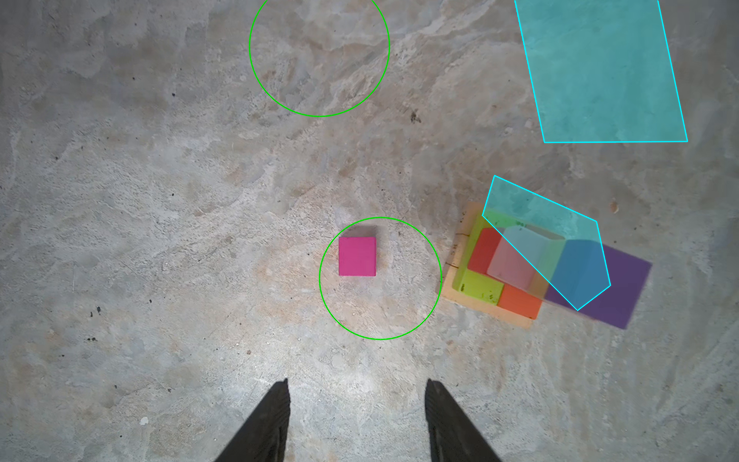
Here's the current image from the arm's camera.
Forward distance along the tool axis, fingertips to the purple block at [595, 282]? Approximately 1.3 in
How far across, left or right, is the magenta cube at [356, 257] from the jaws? Right by 0.1 in
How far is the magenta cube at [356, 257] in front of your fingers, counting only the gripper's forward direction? Approximately 4.8 in
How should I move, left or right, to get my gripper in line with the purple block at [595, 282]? Right
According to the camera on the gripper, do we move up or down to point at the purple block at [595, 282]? Up
